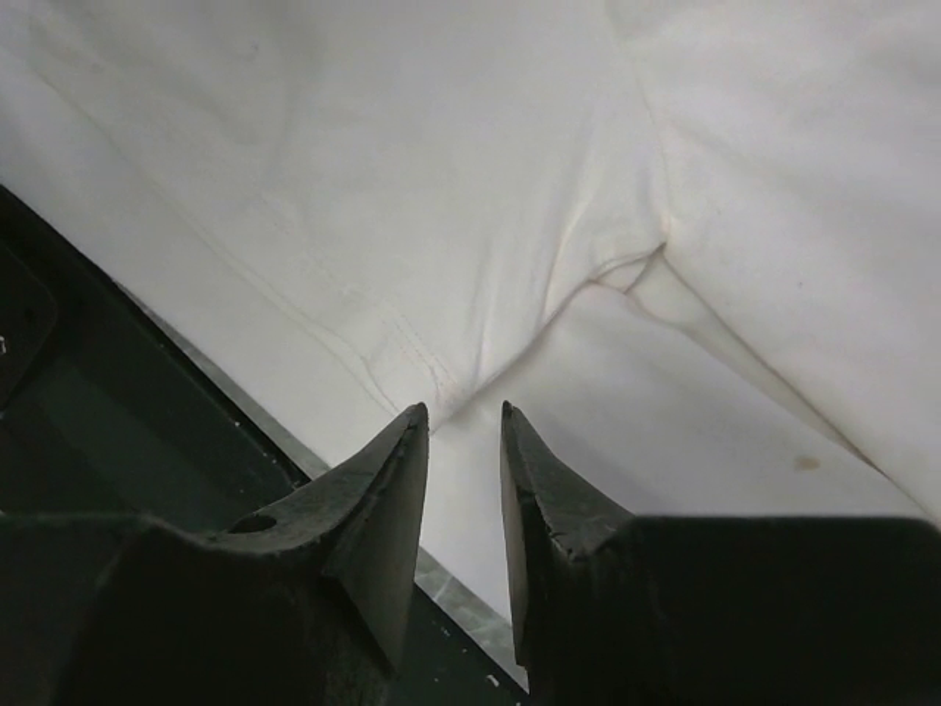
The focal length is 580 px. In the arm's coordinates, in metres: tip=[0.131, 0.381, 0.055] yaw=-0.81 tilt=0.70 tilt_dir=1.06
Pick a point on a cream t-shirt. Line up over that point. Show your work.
Cream t-shirt: at (441, 177)
Where the gripper would land: (499, 379)
Error right in the image ≈ -0.019 m
Error up in the image ≈ 0.064 m
Image right, in the arm's axes = (cos(yaw), sin(yaw)) = (cos(-0.81), sin(-0.81)) = (0.689, -0.724)
Image up, in the arm's axes = (-sin(yaw), cos(yaw)) = (0.724, 0.689)
Move = error right × image right + error up × image up = -0.019 × (0.689, -0.724) + 0.064 × (0.724, 0.689) = (0.033, 0.058) m
Goal = tip + move = (0.131, 0.381) + (0.033, 0.058) = (0.164, 0.439) m
Length of the move = √(0.033² + 0.058²) = 0.067 m
Already lined up (within 0.02 m)? 0.067 ≥ 0.02, so no
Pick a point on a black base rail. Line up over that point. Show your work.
Black base rail: at (88, 441)
Where the gripper would land: (499, 379)
Error right in the image ≈ -0.172 m
Error up in the image ≈ -0.037 m
Image right, in the arm's axes = (cos(yaw), sin(yaw)) = (cos(-0.81), sin(-0.81)) = (0.689, -0.724)
Image up, in the arm's axes = (-sin(yaw), cos(yaw)) = (0.724, 0.689)
Move = error right × image right + error up × image up = -0.172 × (0.689, -0.724) + (-0.037) × (0.724, 0.689) = (-0.145, 0.099) m
Goal = tip + move = (0.131, 0.381) + (-0.145, 0.099) = (-0.014, 0.480) m
Length of the move = √((-0.145)² + 0.099²) = 0.176 m
Already lined up (within 0.02 m)? 0.176 ≥ 0.02, so no
